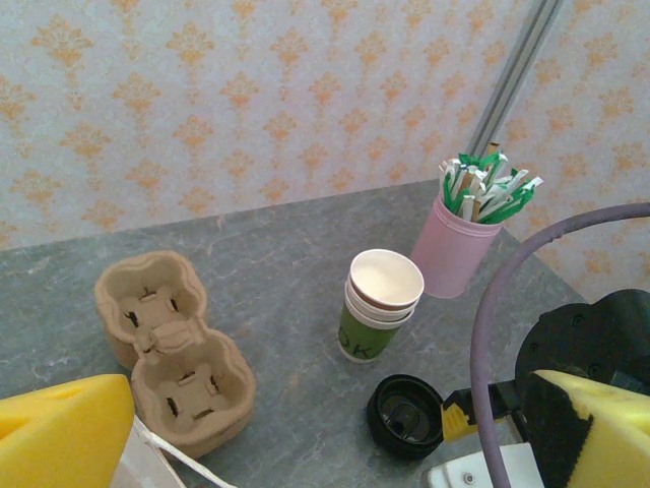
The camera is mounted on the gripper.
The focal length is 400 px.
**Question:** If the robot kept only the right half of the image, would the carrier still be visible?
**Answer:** No

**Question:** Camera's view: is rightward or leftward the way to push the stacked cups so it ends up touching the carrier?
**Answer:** Leftward

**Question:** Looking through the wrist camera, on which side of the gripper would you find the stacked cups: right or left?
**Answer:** Right

